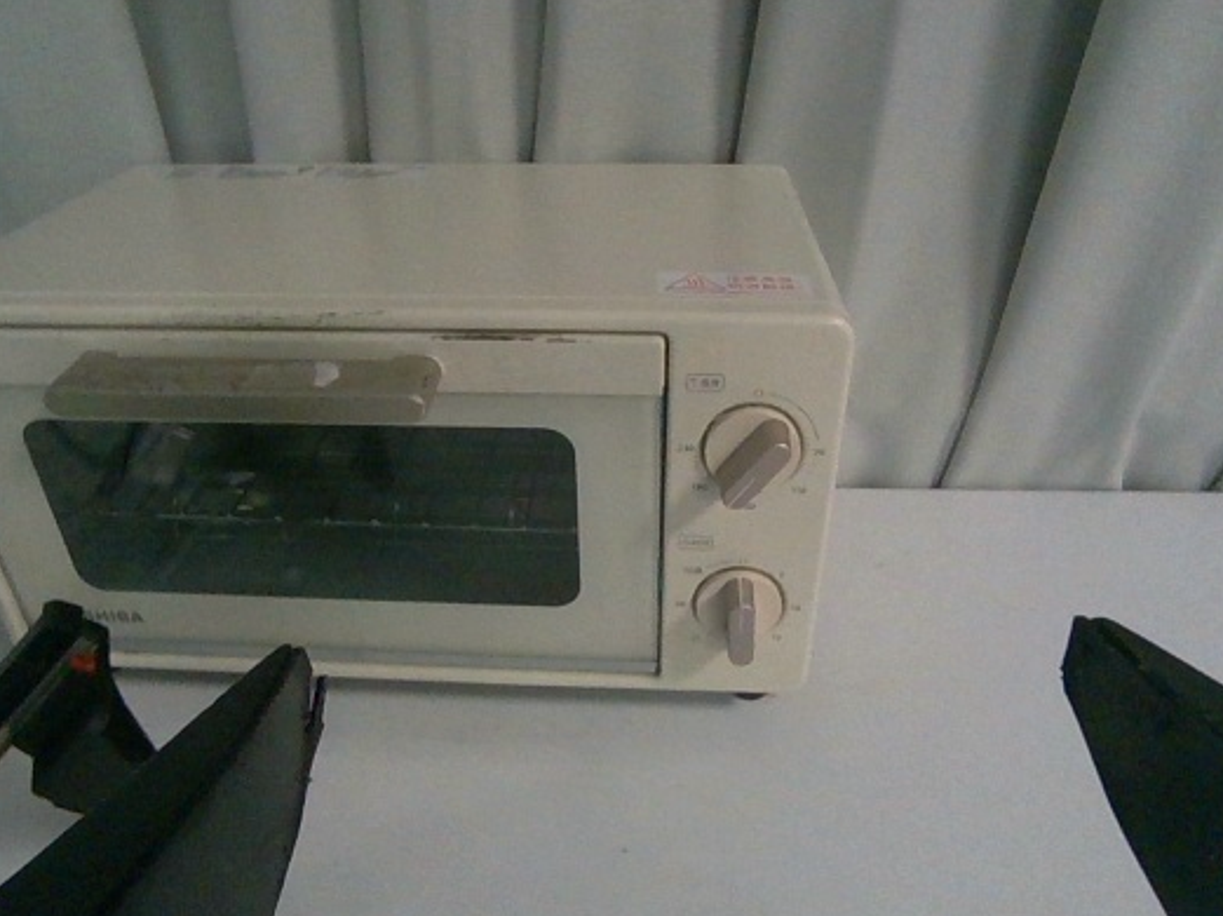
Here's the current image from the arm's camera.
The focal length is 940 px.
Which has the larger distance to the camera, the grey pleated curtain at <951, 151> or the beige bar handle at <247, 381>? grey pleated curtain
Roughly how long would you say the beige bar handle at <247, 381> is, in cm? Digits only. 13
